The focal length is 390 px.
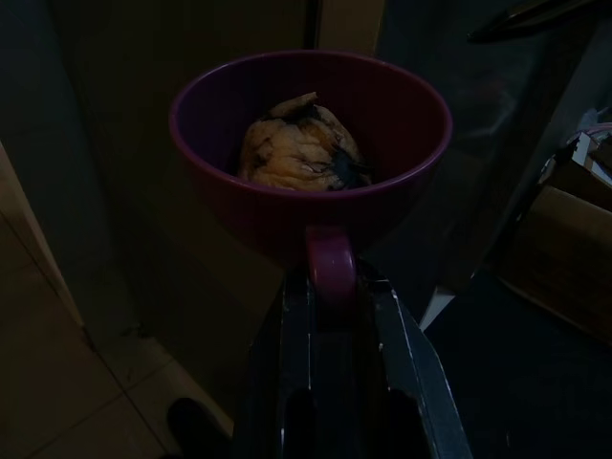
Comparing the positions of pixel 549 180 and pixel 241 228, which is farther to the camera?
pixel 549 180

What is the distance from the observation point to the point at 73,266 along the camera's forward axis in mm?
809

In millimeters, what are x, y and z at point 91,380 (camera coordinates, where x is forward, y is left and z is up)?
(888, 494, -357)

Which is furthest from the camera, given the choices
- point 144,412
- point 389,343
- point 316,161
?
point 144,412

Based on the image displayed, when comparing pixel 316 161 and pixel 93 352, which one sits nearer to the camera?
pixel 316 161

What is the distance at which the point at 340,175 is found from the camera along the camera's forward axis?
0.142m

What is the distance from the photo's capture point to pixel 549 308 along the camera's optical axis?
1.129 m

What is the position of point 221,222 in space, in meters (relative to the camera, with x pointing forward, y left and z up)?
(0.132, 0.029, 0.001)

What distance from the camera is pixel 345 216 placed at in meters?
0.102

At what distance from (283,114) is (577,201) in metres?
1.110

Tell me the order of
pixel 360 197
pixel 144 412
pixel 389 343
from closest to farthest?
pixel 389 343
pixel 360 197
pixel 144 412

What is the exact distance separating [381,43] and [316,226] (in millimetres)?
189

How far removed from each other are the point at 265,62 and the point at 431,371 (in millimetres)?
133

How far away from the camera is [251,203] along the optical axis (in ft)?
0.329

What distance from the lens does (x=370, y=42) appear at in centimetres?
24.6

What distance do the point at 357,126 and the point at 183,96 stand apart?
0.072 m

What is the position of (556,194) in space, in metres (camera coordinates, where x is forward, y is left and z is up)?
(1.040, -0.667, 0.079)

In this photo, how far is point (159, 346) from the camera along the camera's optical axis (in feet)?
3.184

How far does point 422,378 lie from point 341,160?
0.301ft

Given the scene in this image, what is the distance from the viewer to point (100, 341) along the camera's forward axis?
3.127 feet

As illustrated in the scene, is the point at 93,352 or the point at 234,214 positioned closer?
the point at 234,214

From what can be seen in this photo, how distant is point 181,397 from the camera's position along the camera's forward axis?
87.1cm

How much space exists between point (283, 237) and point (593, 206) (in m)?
1.141
